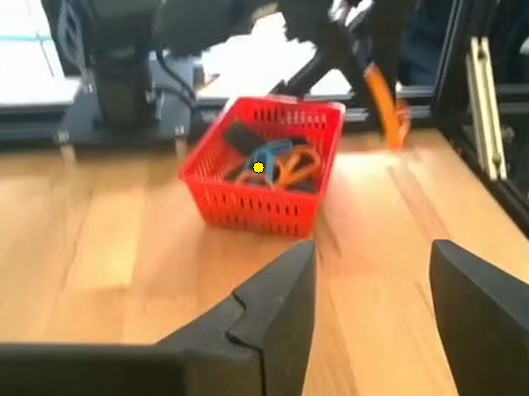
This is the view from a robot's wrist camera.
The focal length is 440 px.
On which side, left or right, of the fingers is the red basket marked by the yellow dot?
left
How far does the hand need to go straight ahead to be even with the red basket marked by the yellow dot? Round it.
28 centimetres
